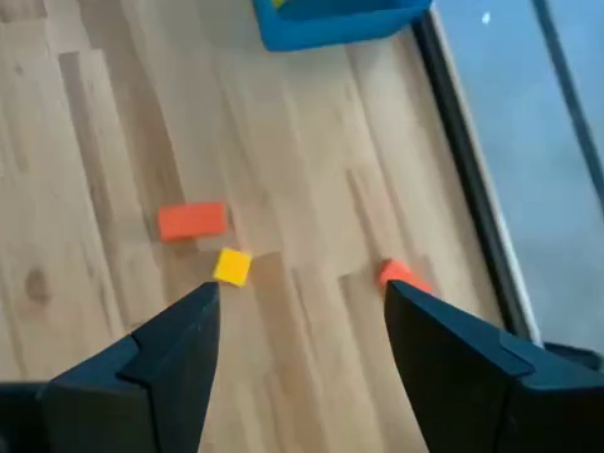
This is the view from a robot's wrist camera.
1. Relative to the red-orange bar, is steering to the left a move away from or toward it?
toward
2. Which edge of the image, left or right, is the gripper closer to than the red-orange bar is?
right
